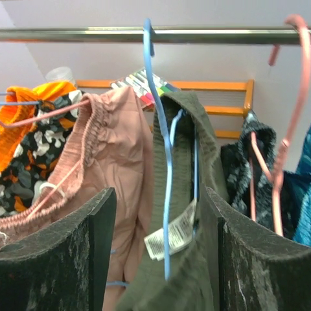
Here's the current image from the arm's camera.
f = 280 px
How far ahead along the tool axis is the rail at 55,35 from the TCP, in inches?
4.2 in
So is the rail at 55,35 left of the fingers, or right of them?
left
